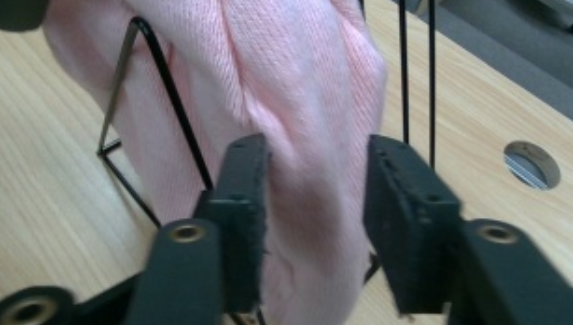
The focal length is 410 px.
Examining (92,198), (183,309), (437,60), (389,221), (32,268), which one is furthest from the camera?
(437,60)

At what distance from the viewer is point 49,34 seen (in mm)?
160

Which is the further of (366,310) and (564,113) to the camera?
(564,113)

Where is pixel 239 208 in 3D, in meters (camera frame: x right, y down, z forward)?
(-0.009, 0.008, 0.074)

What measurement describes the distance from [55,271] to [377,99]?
216 millimetres

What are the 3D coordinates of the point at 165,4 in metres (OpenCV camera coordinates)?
(-0.038, -0.049, 0.123)

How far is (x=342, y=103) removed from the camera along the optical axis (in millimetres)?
141

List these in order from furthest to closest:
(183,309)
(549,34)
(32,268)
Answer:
1. (549,34)
2. (32,268)
3. (183,309)

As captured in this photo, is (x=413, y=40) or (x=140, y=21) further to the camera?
(x=413, y=40)

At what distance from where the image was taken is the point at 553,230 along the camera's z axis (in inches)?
12.38

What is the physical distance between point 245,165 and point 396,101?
0.993ft

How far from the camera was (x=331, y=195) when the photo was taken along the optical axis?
0.128 m

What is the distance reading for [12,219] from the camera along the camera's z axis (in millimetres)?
256

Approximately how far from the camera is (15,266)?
24.1cm

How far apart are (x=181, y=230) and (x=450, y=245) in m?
0.048

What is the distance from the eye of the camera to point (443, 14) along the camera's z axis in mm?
1496

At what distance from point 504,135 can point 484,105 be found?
0.116 feet

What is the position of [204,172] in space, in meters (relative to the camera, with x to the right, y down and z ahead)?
(-0.030, 0.004, 0.150)

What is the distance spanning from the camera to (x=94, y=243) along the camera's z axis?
256 mm

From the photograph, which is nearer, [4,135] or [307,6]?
[307,6]

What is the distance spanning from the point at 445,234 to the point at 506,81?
0.394 m

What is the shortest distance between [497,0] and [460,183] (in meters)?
1.595

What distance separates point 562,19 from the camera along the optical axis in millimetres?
1576
